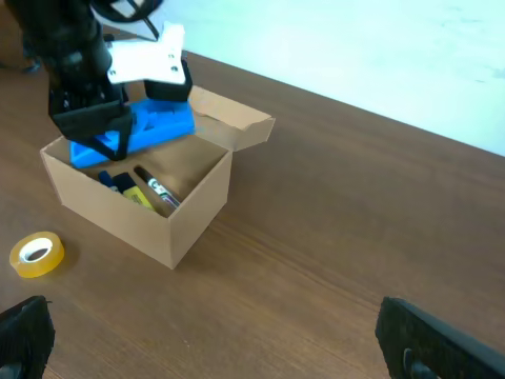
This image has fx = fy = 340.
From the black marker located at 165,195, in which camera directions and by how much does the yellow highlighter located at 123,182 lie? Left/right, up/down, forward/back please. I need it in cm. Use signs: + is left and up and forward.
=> [+6.4, +1.8, +1.2]
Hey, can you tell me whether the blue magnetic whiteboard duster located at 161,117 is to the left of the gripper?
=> Yep.
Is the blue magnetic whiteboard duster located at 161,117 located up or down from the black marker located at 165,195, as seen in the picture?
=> up
